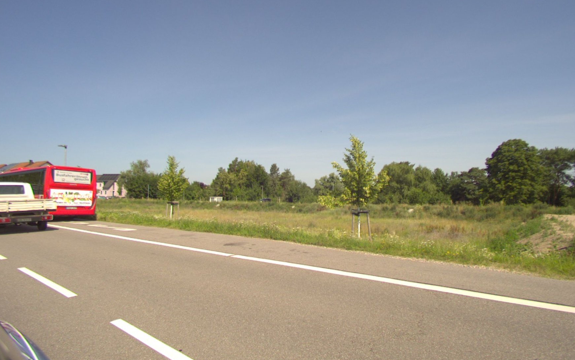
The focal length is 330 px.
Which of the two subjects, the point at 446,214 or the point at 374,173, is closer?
the point at 374,173

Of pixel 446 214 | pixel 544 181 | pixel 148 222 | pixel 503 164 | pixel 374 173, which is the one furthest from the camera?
pixel 544 181

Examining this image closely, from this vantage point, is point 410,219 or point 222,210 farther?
point 222,210

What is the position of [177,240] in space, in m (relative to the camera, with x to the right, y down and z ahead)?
(-3.58, 1.90, 10.69)

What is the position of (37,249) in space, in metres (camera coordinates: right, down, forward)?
(-6.78, 1.85, 8.98)

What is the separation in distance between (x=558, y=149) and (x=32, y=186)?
306 ft

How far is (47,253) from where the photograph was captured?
829 centimetres

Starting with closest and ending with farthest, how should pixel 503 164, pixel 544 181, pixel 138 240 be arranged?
pixel 138 240 → pixel 503 164 → pixel 544 181

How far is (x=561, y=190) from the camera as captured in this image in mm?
76901

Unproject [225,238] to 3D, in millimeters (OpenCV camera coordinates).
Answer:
(-2145, 1982, 11445)

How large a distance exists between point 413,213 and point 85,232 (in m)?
45.7

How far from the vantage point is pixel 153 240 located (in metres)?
10.7

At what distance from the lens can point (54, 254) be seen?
8143 mm

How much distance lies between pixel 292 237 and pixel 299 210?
171 feet

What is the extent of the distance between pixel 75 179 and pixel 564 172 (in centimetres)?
9082

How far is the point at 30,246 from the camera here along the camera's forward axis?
9.46m

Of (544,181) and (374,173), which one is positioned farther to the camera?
(544,181)

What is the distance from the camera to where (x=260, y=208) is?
70.9 meters

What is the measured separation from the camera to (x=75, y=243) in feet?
33.4

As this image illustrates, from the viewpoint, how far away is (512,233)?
2829 cm

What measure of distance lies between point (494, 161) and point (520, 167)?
4366 millimetres

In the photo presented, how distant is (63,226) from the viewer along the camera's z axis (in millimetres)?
15728

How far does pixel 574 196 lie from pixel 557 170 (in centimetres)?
757
